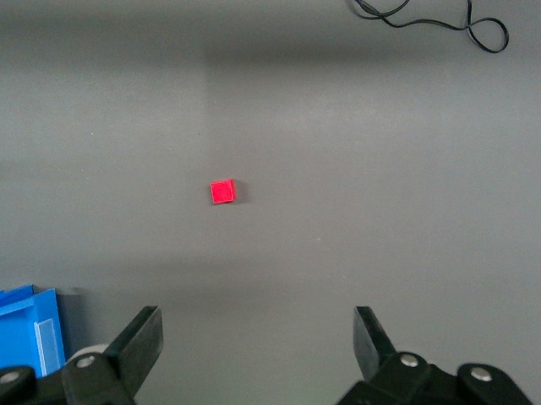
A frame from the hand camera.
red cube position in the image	(222,191)
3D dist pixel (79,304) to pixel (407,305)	63 centimeters
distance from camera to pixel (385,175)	58 centimeters
